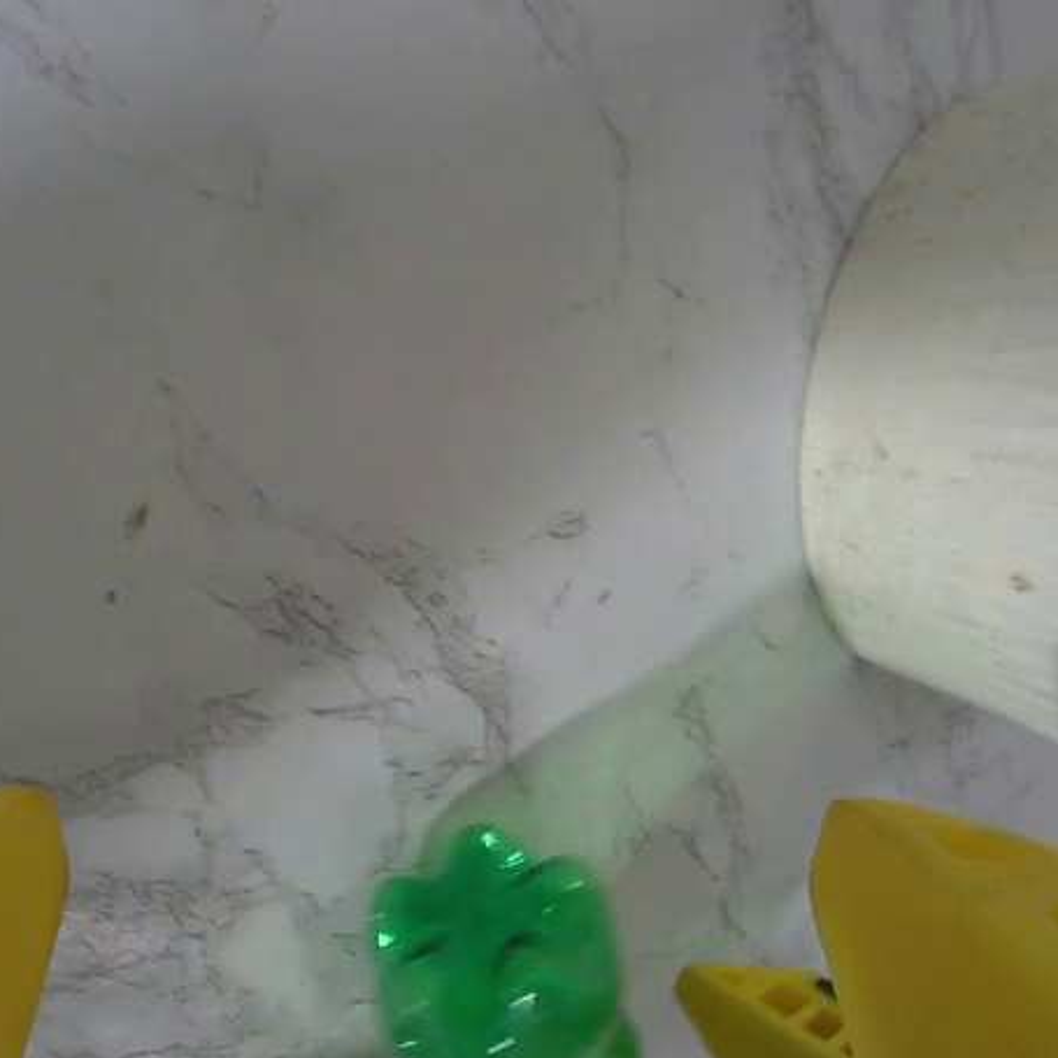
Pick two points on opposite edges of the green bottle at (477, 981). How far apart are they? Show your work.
True size ≈ 5.5 cm
Edge pixels: (382, 996), (617, 961)
Size in the image = √((617 - 382)² + (996 - 961)²) = 238 px
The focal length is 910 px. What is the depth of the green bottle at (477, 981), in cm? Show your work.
Distance = focal length × true size / size in the image = 910 × 5.5 / 238 = 21.0 cm
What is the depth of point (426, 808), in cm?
24.4
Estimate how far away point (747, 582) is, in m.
0.297
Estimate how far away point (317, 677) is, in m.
0.215
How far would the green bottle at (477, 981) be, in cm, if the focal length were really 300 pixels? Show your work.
Distance = focal length × true size / size in the image = 300 × 5.5 / 238 = 6.9 cm
